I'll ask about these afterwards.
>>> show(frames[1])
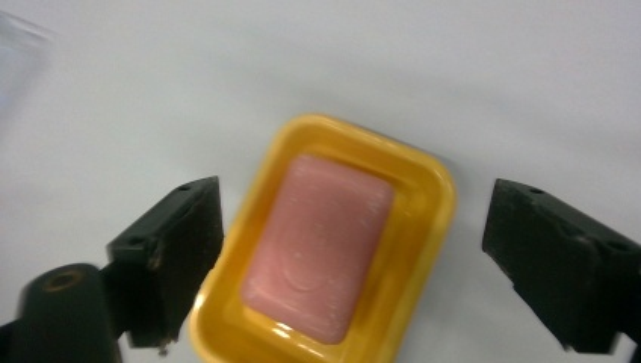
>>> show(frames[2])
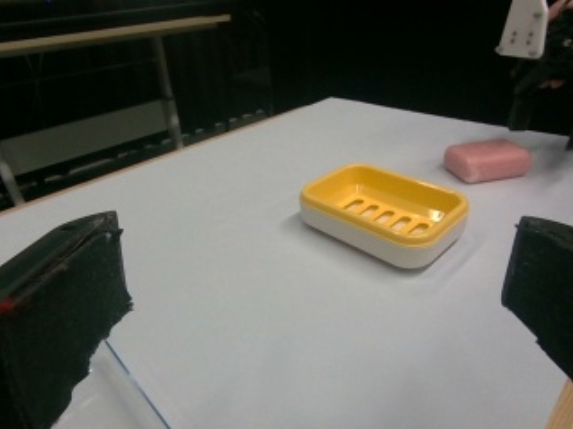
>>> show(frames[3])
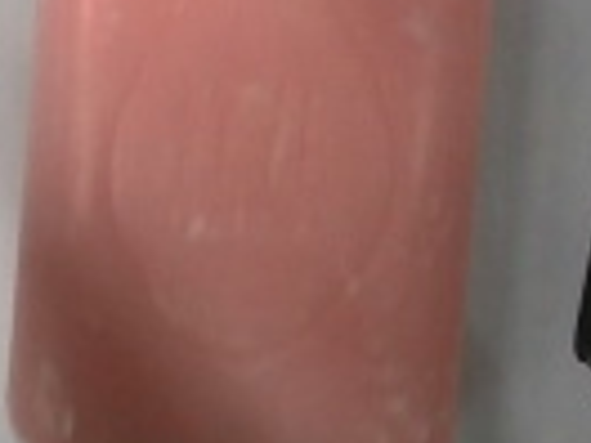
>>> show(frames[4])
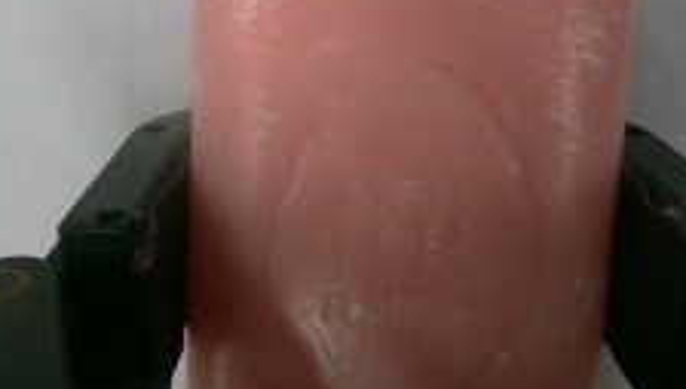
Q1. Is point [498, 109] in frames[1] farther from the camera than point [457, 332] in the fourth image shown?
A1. yep

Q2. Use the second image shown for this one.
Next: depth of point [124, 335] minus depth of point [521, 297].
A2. 179mm

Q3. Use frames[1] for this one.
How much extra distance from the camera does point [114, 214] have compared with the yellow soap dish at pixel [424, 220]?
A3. 52mm

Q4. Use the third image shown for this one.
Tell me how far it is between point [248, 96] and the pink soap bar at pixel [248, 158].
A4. 7mm

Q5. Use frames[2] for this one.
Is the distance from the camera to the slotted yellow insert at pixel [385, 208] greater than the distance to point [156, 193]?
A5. nope

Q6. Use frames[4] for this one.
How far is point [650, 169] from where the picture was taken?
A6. 78mm

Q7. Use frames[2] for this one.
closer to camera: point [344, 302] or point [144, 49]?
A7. point [344, 302]

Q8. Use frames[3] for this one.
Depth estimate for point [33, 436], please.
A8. 115mm

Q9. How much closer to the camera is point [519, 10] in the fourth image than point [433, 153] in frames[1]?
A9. 125mm

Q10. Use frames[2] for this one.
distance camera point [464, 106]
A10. 791mm

